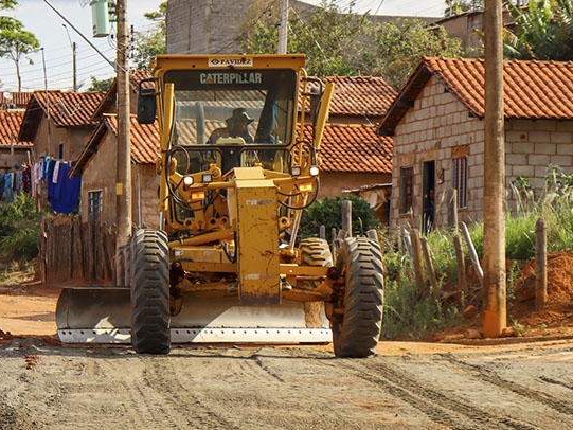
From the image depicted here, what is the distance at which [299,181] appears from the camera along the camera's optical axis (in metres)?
13.6

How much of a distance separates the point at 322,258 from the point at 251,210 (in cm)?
189

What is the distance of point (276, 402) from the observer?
943cm

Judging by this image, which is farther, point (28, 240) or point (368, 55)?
point (368, 55)

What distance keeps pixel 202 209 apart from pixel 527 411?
5.65 metres

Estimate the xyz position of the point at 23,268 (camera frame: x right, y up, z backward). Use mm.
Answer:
(-8349, -1701, -38693)

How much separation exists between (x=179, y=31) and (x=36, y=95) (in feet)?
38.4

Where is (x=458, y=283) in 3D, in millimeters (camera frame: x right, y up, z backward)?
(2742, -1092, -19674)

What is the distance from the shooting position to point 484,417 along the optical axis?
886 cm

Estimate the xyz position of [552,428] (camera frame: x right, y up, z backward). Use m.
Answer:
(1.82, -1.46, -8.44)

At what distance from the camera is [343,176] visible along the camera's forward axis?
3526 centimetres

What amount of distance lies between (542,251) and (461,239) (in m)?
2.58

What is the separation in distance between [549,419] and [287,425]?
1904 mm

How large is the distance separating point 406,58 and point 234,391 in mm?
44015

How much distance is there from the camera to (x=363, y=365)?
12.1 m

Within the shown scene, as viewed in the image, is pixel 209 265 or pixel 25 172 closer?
pixel 209 265

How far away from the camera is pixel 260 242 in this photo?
12.3m

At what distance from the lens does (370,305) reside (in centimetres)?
1286

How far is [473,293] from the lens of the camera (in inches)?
762

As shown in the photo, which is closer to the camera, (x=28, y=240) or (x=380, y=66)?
(x=28, y=240)

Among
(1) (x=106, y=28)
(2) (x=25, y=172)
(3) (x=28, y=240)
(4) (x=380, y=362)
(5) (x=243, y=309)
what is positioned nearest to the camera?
(4) (x=380, y=362)

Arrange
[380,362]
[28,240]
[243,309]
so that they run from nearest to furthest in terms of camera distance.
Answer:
[380,362]
[243,309]
[28,240]

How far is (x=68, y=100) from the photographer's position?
50.0m
